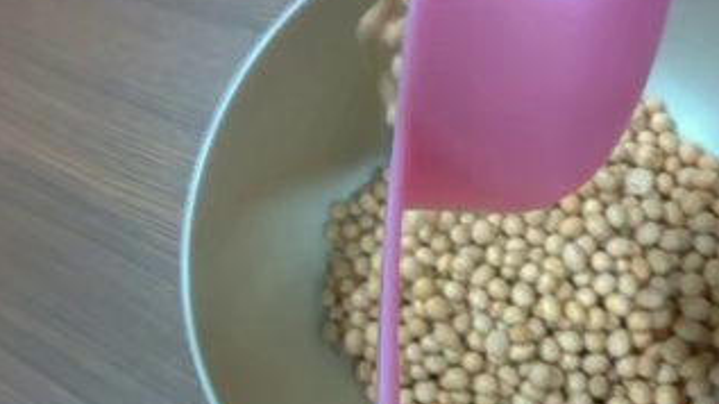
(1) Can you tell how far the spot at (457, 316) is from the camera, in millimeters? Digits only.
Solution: 207
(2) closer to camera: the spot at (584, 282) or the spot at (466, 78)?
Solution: spot at (466, 78)
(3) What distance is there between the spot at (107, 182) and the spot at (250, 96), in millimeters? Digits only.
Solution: 174
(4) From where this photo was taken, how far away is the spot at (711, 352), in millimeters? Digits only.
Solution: 190
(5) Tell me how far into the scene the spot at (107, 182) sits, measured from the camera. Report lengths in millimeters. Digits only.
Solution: 359
